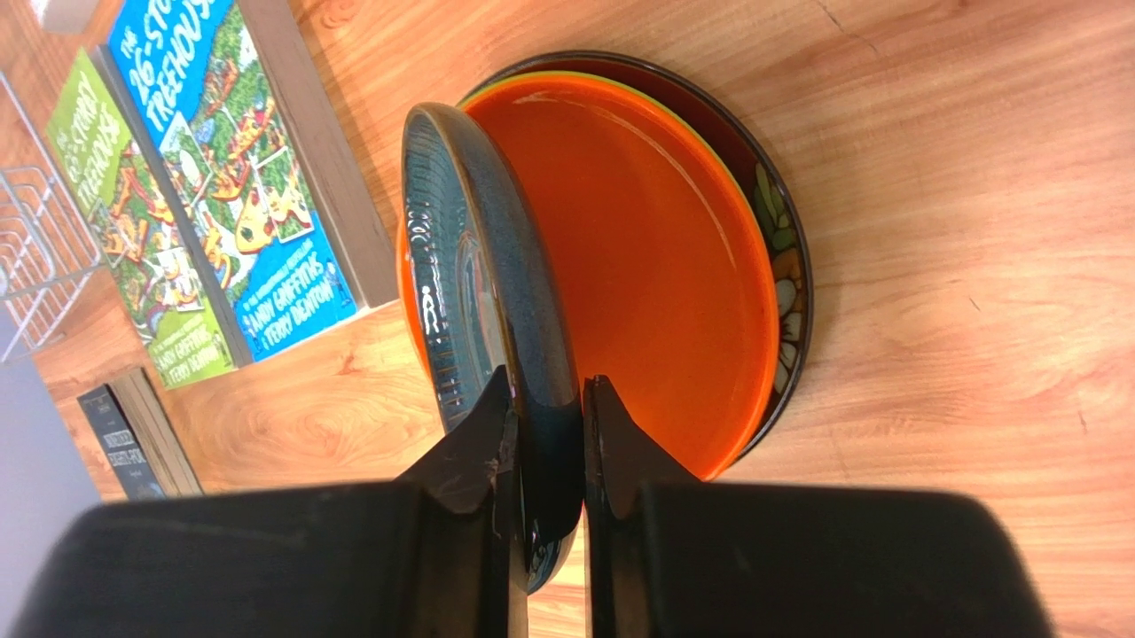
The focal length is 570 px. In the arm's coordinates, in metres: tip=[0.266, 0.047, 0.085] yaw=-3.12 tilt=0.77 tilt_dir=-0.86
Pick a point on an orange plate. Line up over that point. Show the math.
Orange plate: pixel (653, 253)
Where the gripper would land: (620, 340)
Gap right in the image ~ 0.009 m
Gap up in the image ~ 0.028 m
Image right, in the arm's axes = (cos(yaw), sin(yaw)) = (cos(-3.12), sin(-3.12)) = (-1.000, -0.022)
Image up, in the arm's axes = (-sin(yaw), cos(yaw)) = (0.022, -1.000)
Move = gap right * image right + gap up * image up = 0.009 * (-1.000, -0.022) + 0.028 * (0.022, -1.000) = (-0.008, -0.028) m
New position = tip + move = (0.266, 0.047) + (-0.008, -0.028) = (0.258, 0.019) m
Length of the move = sqrt((-0.008)**2 + (-0.028)**2) = 0.029 m
Lined up before moving (within 0.02 m)? 0.029 >= 0.02, so no
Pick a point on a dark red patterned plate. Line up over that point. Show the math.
Dark red patterned plate: pixel (786, 267)
Where the gripper would land: (620, 340)
Gap right in the image ~ 0.044 m
Gap up in the image ~ 0.026 m
Image right, in the arm's axes = (cos(yaw), sin(yaw)) = (cos(-3.12), sin(-3.12)) = (-1.000, -0.022)
Image up, in the arm's axes = (-sin(yaw), cos(yaw)) = (0.022, -1.000)
Move = gap right * image right + gap up * image up = 0.044 * (-1.000, -0.022) + 0.026 * (0.022, -1.000) = (-0.043, -0.027) m
New position = tip + move = (0.266, 0.047) + (-0.043, -0.027) = (0.223, 0.020) m
Length of the move = sqrt((-0.043)**2 + (-0.027)**2) = 0.051 m
Lined up before moving (within 0.02 m)? 0.051 >= 0.02, so no
